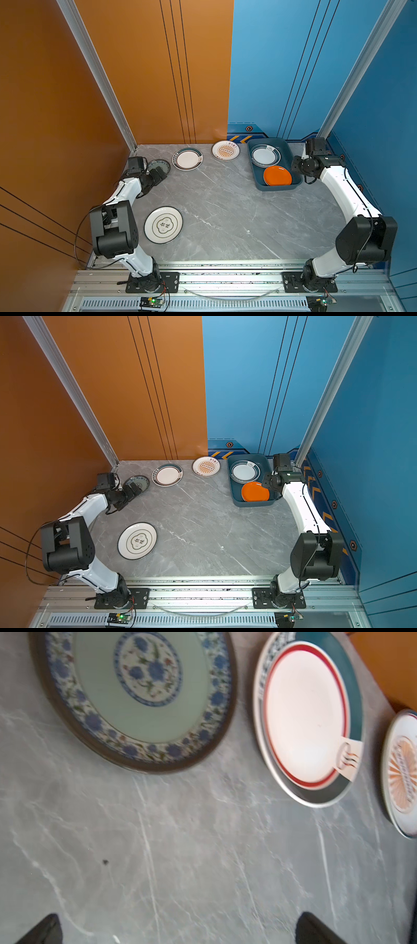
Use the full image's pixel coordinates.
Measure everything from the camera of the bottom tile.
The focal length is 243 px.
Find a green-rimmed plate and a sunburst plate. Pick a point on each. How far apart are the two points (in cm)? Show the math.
Green-rimmed plate: at (307, 715), depth ≈ 27.0 cm
Sunburst plate: at (408, 772), depth ≈ 38.7 cm
Gap in the image plane ≈ 22.9 cm
Depth gap = 38.7 − 27.0 = 11.7 cm
Straight-line distance = √(gap in the image plane² + depth gap²) = √(22.9² + 11.7²) = 25.7 cm
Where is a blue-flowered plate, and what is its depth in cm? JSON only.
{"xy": [139, 671], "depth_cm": 18.3}
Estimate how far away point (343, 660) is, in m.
0.288
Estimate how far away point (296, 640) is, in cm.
25.2
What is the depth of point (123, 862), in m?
0.177
